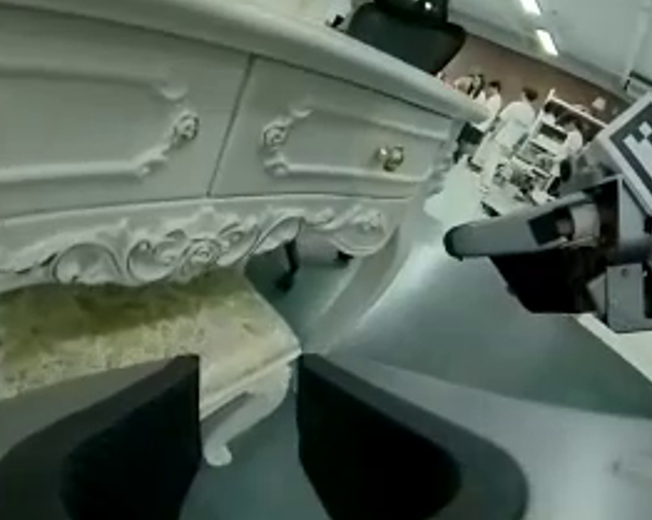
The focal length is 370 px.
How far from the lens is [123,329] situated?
36.0 centimetres

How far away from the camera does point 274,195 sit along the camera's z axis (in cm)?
34.5

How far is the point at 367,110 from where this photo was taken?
0.341 meters

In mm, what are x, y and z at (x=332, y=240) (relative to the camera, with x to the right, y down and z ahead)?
(8, -24, 462)

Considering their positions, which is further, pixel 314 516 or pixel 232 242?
pixel 314 516

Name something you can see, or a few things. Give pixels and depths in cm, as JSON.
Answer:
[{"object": "stool", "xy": [115, 332], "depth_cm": 35.3}]

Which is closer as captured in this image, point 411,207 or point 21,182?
point 21,182

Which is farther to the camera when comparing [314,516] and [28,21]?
[314,516]

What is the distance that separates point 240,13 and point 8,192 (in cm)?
16.6

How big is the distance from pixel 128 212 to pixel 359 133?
23.3cm

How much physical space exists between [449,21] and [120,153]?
4.572ft

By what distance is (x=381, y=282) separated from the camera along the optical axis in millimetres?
720

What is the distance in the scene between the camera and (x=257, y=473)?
75.8 centimetres

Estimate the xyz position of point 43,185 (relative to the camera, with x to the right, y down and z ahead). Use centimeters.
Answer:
(-15.7, -3.7, 17.0)

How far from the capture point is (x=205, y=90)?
0.708ft

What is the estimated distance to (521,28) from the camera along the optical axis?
16.011 ft

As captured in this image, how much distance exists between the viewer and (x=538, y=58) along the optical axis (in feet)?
17.301

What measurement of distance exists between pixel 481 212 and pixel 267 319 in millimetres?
4520
